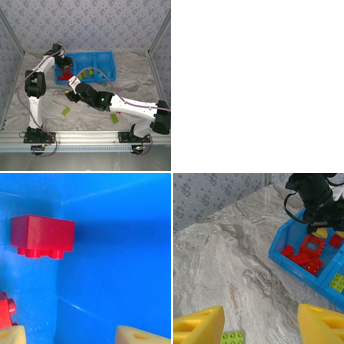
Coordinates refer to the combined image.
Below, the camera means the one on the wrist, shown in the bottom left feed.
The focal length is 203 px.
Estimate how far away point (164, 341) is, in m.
0.072
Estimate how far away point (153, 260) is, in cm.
8.9
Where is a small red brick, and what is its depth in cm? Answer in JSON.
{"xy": [43, 236], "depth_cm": 11.5}
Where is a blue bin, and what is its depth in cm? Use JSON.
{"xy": [137, 214], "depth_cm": 9.6}
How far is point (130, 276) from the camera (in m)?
0.100
